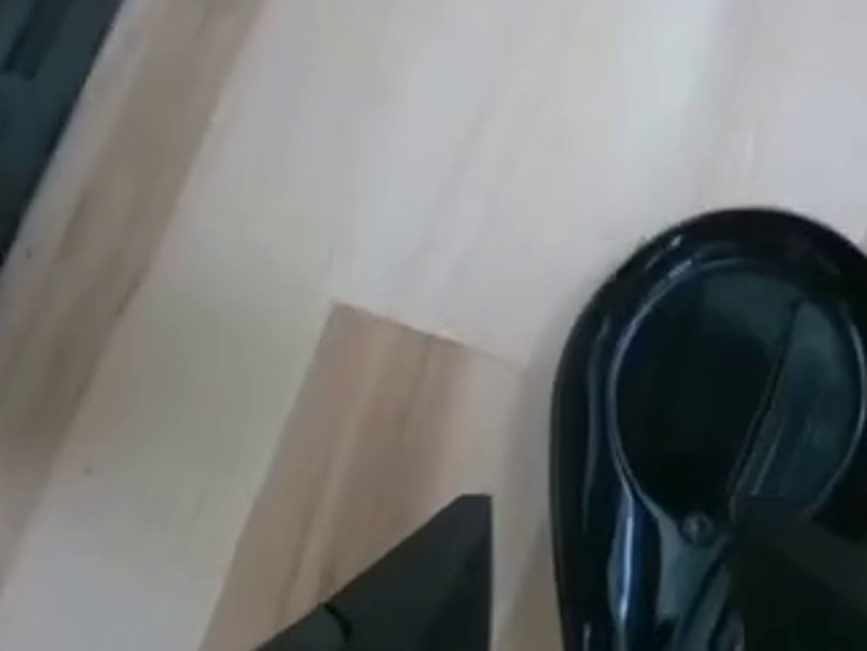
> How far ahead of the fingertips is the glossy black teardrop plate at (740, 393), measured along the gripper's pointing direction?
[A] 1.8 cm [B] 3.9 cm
A
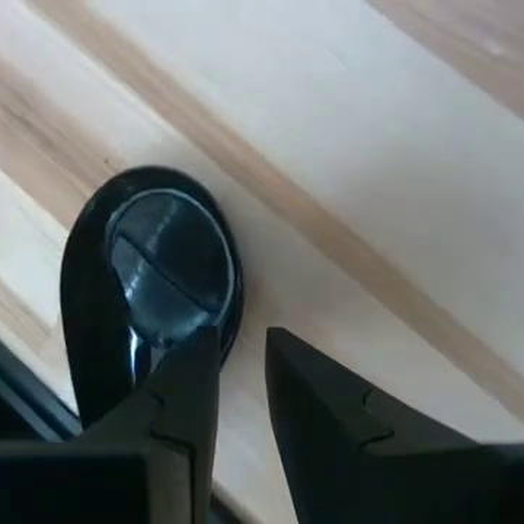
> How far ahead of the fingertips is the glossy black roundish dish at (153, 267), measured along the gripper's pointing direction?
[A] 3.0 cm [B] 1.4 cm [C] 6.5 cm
B
